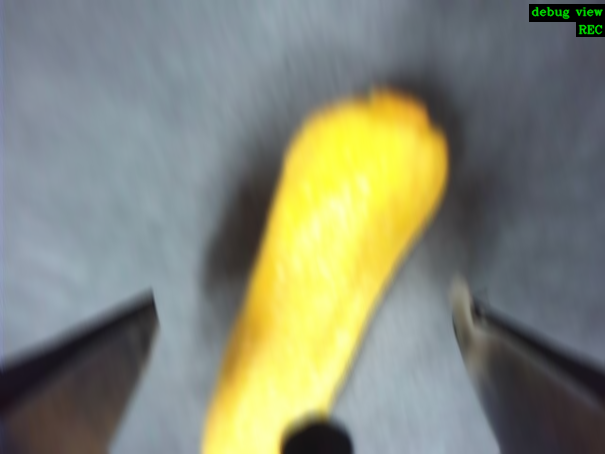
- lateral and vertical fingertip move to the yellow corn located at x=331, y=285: Right: 0.2 in and up: 0.5 in
